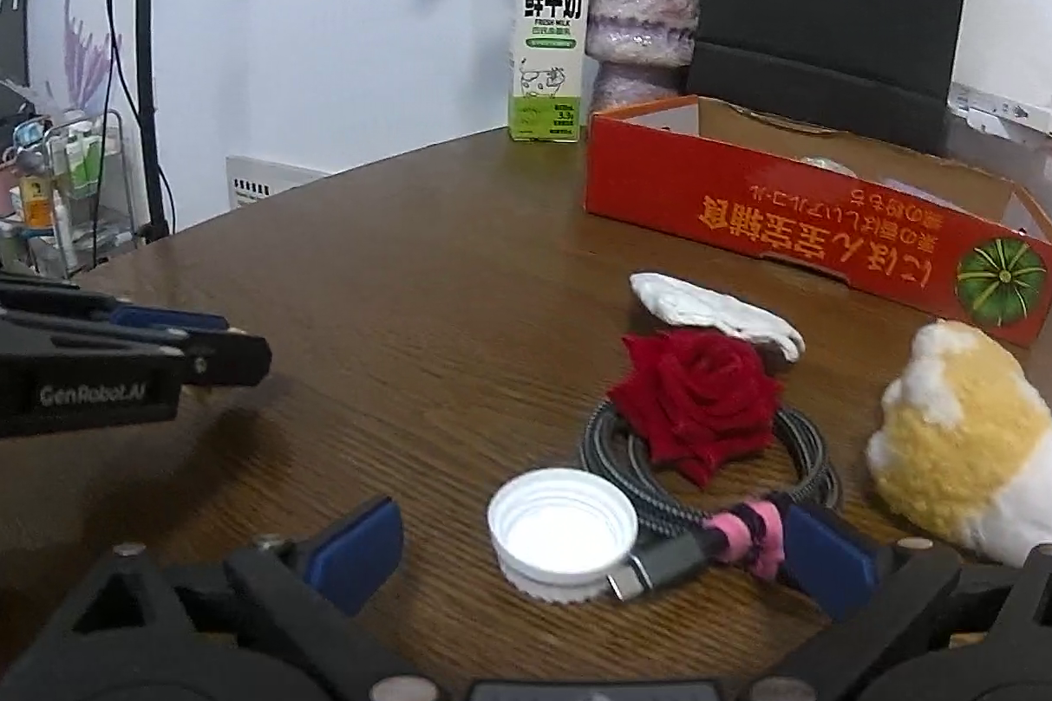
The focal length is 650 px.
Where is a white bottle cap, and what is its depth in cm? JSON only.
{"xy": [563, 528], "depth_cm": 17.3}
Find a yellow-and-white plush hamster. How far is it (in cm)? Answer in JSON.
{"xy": [968, 457], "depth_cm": 17.3}
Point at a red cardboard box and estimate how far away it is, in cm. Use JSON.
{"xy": [944, 238], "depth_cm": 34.5}
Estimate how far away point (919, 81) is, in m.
0.500
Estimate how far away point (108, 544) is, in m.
0.156
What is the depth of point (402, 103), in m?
0.903
